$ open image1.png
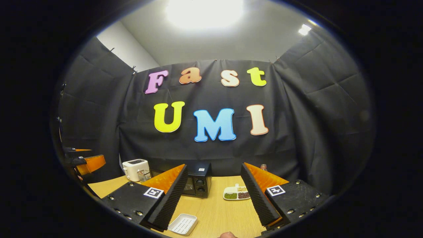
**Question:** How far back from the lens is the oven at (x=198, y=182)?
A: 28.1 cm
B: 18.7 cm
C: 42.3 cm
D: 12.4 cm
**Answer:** C

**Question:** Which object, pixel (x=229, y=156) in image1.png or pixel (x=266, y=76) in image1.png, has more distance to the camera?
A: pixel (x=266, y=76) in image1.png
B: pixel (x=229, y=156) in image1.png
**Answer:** A

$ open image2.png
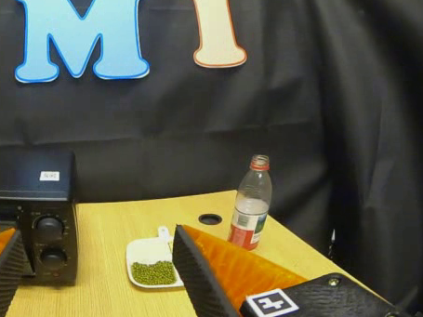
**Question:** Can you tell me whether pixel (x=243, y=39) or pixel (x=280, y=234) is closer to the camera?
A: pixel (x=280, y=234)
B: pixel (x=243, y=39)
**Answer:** A

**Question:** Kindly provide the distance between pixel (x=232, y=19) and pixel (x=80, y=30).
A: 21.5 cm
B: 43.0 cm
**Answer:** B

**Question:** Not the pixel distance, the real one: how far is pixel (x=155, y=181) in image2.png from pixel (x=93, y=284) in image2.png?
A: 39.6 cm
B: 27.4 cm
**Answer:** A

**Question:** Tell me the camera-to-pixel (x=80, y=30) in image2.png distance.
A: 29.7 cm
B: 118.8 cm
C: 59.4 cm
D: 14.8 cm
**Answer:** C

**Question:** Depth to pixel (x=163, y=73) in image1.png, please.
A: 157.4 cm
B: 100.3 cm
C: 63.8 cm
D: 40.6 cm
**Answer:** B

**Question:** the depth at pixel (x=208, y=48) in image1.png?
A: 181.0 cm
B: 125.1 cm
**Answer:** A

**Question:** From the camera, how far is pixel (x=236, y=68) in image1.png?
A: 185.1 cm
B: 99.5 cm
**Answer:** B

